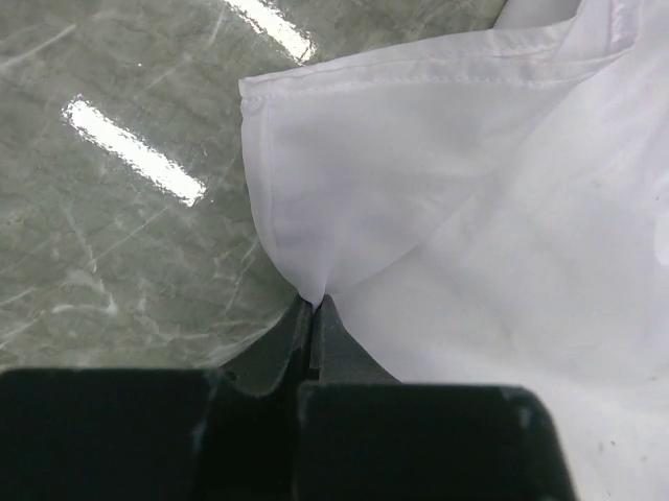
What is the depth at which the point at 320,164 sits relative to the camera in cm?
15.8

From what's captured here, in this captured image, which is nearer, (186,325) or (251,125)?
(251,125)

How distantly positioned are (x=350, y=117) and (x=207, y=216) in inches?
2.63

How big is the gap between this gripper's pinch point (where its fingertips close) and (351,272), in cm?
3.0

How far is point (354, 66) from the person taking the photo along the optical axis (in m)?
0.148

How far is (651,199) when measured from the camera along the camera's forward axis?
175 millimetres

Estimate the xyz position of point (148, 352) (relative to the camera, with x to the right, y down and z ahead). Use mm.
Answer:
(-80, 43, 177)

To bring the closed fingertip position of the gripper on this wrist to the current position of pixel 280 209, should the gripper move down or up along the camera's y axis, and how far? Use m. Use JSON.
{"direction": "up", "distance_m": 0.035}

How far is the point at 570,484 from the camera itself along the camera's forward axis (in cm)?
3.0

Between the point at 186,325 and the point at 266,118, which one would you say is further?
the point at 186,325

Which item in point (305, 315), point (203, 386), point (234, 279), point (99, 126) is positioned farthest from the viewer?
point (234, 279)

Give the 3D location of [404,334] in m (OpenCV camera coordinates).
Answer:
(0.032, 0.037, 0.185)

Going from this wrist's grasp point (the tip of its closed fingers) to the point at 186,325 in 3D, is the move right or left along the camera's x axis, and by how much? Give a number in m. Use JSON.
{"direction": "left", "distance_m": 0.057}

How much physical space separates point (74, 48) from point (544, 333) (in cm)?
22.2

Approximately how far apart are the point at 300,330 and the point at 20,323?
131 millimetres

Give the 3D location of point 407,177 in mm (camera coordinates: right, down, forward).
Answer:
(29, -29, 160)

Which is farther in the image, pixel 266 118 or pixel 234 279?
pixel 234 279

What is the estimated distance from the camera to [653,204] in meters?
0.175

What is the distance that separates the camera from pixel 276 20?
139 millimetres

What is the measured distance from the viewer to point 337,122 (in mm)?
153

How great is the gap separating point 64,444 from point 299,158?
0.137m

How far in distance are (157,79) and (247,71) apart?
31mm

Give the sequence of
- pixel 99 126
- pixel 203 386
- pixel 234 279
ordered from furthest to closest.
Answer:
pixel 234 279 > pixel 99 126 > pixel 203 386

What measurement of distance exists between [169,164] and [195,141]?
13mm

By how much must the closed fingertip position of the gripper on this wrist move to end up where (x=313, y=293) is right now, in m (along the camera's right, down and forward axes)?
(-0.002, -0.001, 0.021)

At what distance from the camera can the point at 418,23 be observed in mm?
147

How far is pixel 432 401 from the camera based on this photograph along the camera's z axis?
3.3cm
